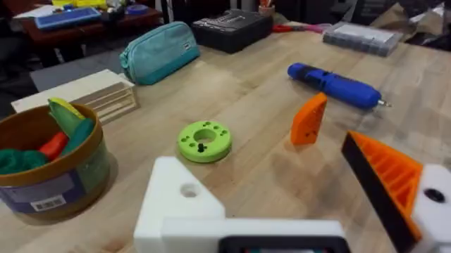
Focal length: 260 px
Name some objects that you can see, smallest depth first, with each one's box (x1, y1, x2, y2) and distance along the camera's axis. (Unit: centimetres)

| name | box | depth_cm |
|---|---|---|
| brown round container | [0, 104, 109, 220] | 29.2 |
| orange plastic part | [290, 93, 327, 145] | 40.5 |
| green round disc | [178, 121, 232, 163] | 43.8 |
| blue electric screwdriver | [288, 63, 391, 110] | 49.2 |
| wooden box | [11, 70, 139, 124] | 49.5 |
| teal pencil case | [120, 22, 200, 85] | 60.8 |
| black plastic case | [192, 10, 273, 53] | 72.3 |
| red scissors | [273, 25, 323, 34] | 87.9 |
| brown round container | [259, 5, 276, 16] | 92.2 |
| blue tray | [35, 7, 101, 30] | 132.9 |

